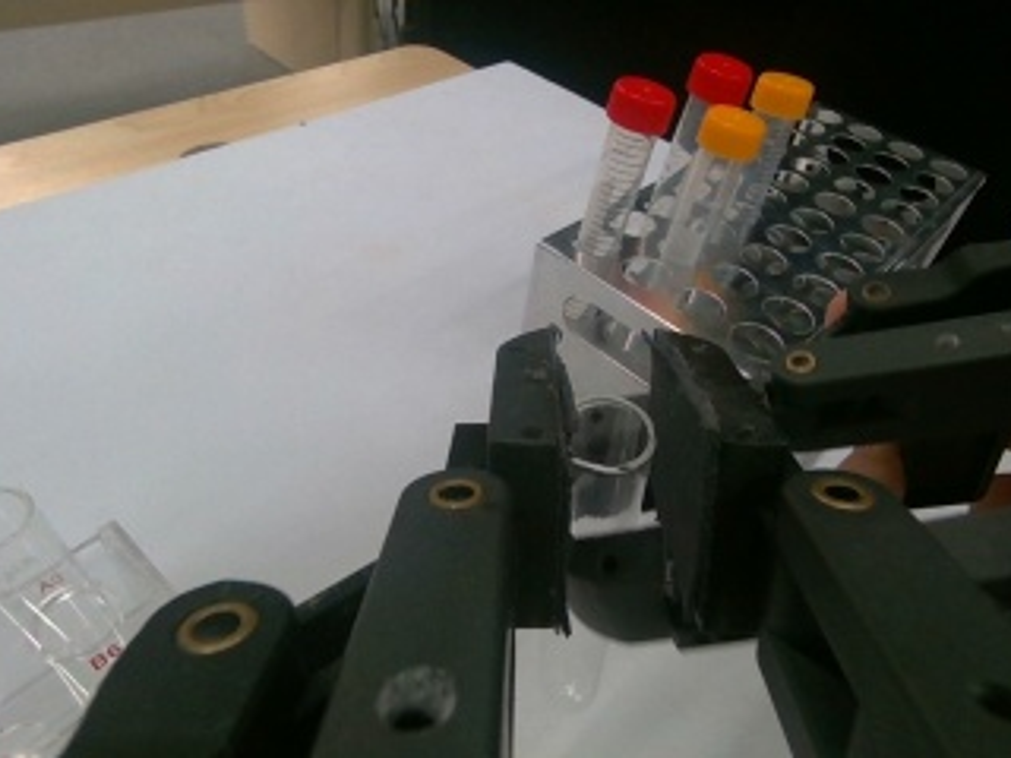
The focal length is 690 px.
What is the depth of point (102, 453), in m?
0.251
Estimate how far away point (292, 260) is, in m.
0.343
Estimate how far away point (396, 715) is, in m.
0.050
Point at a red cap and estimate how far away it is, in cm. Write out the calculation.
Location: (642, 102)
Edge pixels: (610, 95), (670, 115)
Size in the image = sqrt((670 - 610)^2 + (115 - 95)^2) = 63 px
True size ≈ 2.0 cm
Depth = focal length * true size / size in the image = 690 * 2.0 / 63 = 21.9 cm
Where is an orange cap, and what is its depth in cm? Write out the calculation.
Location: (731, 134)
Edge pixels: (706, 121), (760, 147)
Size in the image = sqrt((760 - 706)^2 + (147 - 121)^2) = 60 px
True size ≈ 2.0 cm
Depth = focal length * true size / size in the image = 690 * 2.0 / 60 = 23.0 cm
